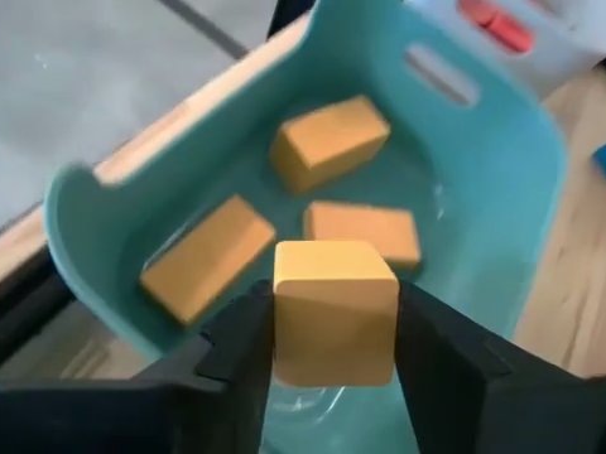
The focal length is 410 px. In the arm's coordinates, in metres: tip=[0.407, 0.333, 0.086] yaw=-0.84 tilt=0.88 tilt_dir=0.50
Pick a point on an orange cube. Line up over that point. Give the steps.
Orange cube: at (335, 309)
Where the gripper would land: (334, 302)
Gap right in the picture ≈ -0.005 m
Gap up in the picture ≈ -0.007 m
Picture right, in the arm's axes = (cos(yaw), sin(yaw)) = (cos(-0.84), sin(-0.84)) = (0.667, -0.745)
Picture up, in the arm's axes = (-sin(yaw), cos(yaw)) = (0.745, 0.667)
Move = gap right × picture right + gap up × picture up = -0.005 × (0.667, -0.745) + (-0.007) × (0.745, 0.667) = (-0.009, -0.001) m
Target = tip + move = (0.407, 0.333) + (-0.009, -0.001) = (0.398, 0.332) m
Length of the move = √((-0.009)² + (-0.001)²) = 0.009 m
Lined up before moving (within 0.02 m)? 0.009 < 0.02, so yes
